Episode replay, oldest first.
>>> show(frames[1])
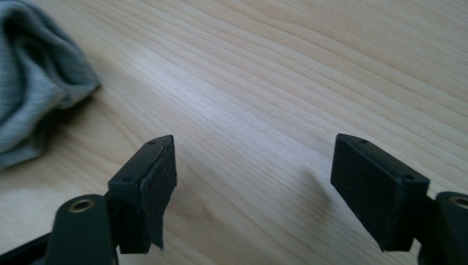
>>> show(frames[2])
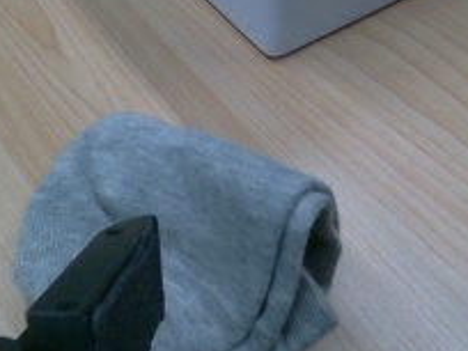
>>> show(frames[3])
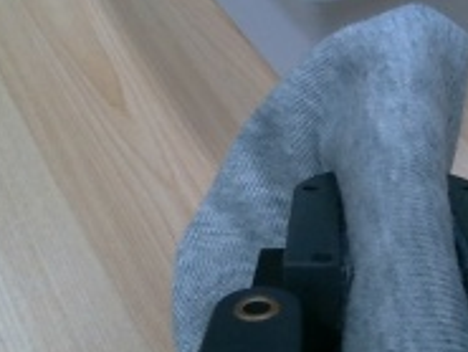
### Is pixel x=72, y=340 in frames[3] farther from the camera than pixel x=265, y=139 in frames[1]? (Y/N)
Y

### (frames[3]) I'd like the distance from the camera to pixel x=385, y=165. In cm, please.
8.5

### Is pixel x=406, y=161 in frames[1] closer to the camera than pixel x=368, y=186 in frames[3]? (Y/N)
N

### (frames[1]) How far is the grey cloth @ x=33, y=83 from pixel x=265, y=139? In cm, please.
10.1

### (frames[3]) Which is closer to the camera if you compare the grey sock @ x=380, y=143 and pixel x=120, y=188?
grey sock @ x=380, y=143

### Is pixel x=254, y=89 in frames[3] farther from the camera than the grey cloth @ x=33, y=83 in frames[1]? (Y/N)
Y

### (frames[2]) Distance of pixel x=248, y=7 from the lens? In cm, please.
20.1

